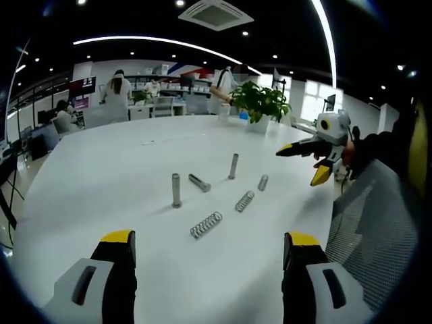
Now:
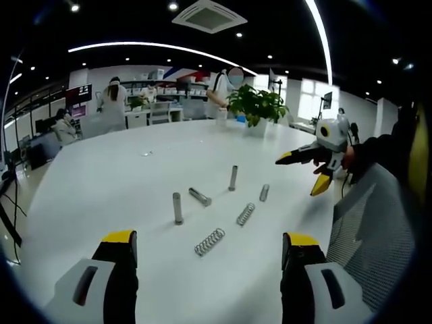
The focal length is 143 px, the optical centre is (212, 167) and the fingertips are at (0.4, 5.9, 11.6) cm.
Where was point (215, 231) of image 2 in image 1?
[213, 215]
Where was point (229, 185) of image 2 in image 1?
[229, 174]
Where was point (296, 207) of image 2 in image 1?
[295, 199]
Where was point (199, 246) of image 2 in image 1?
[195, 228]
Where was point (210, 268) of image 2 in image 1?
[206, 252]
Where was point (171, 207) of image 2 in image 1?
[169, 191]
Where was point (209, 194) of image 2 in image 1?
[208, 181]
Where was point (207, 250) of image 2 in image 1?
[204, 233]
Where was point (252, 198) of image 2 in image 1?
[251, 187]
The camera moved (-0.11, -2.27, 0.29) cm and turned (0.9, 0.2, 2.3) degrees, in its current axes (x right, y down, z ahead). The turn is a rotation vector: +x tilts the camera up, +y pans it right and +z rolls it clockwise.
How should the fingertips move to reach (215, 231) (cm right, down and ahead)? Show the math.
Same point in image 1: (213, 215)
Lens distortion: too large to triangulate
Depth ≈ 20.5 cm
Right of the camera ≈ 0.5 cm
Down from the camera ≈ 9.9 cm
From the fingertips = (right, down, depth) − fingertips = (0.5, 9.9, 20.5) − (0.4, 5.9, 11.6) = (0.1, 4.0, 8.9) cm
Between the fingers? no
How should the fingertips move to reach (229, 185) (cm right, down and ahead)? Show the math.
Same point in image 1: (229, 174)
Lens distortion: small
With the camera's turn undone = (229, 174) rotated by (-0.9, -0.2, -2.3) degrees = (229, 176)
Disparity in y = 176 − 185 = -9 px, too small to triangulate
Depth ≈ 32.3 cm
Right of the camera = (x − centre x) × depth ÷ focal length = (229 − 212) × 32.3 ÷ 143 = 3.8 cm
Down from the camera = (y − centre y) × depth ÷ focal length = (185 − 167) × 32.3 ÷ 143 = 4.1 cm
From the fingertips = (right, down, depth) − fingertips = (3.8, 4.1, 32.3) − (0.4, 5.9, 11.6) = (3.4, -1.8, 20.7) cm
Between the fingers? no
